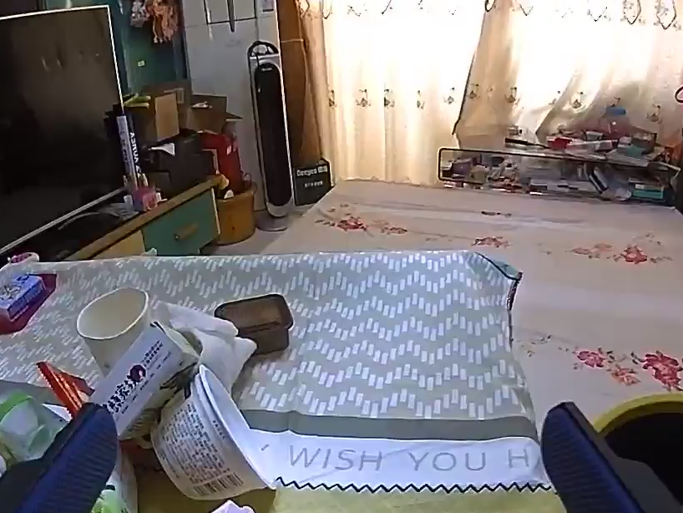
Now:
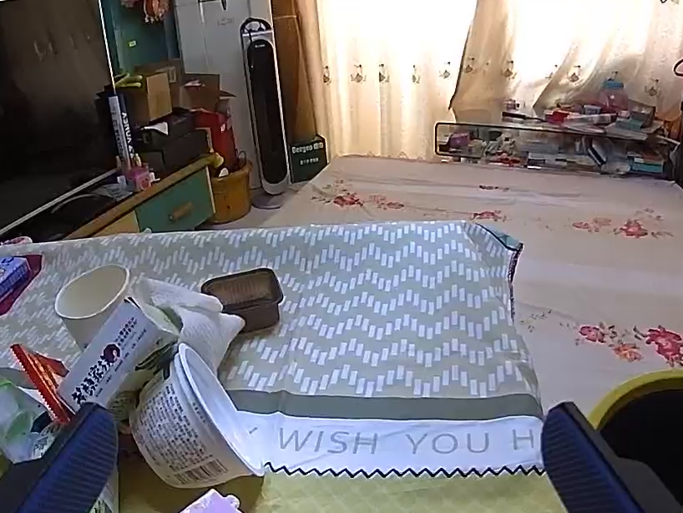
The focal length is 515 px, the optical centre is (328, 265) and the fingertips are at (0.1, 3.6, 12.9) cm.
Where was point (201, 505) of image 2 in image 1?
out of view
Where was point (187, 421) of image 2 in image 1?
[207, 437]
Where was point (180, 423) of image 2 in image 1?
[201, 439]
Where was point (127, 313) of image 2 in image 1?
[153, 337]
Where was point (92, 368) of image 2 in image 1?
[118, 387]
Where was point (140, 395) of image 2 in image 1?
[162, 412]
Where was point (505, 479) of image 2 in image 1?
[501, 495]
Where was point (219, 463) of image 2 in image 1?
[235, 476]
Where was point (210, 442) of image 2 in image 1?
[228, 457]
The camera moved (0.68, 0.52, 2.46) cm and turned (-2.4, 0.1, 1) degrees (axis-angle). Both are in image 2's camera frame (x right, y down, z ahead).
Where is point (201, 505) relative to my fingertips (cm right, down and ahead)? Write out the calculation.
Same point in image 1: out of view, so can't triangulate
Depth by eye: about 24.7 cm
Right of the camera: about -6.8 cm
Down from the camera: about 12.8 cm
From the fingertips = (right, down, depth) - fingertips = (-6.8, 12.8, 24.7) - (0.1, 3.6, 12.9) = (-6.9, 9.2, 11.8) cm
Between the fingers? no
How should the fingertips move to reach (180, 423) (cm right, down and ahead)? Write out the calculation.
Same point in image 1: (201, 439)
Lens distortion: large, but it mostly cancels out here
Without the rotation = (201, 439) rotated by (2.4, -0.1, -1) degrees = (205, 418)
Shift in x = 205 - 180 = 25 px
Pixels from centre = 205 - 328 = -123 px
Depth = (focal length * move right - pixels from centre * move ahead) / shift = (515 * 0.68 - (-123) * 2.46) / 25 = (350.2 - (-302.58)) / 25 = 652.78 / 25 = 26.1 cm
Right of the camera: about -8.0 cm
Down from the camera: about 8.5 cm
From the fingertips = (right, down, depth) - fingertips = (-8.0, 8.5, 26.1) - (0.1, 3.6, 12.9) = (-8.1, 4.9, 13.2) cm
Between the fingers? no
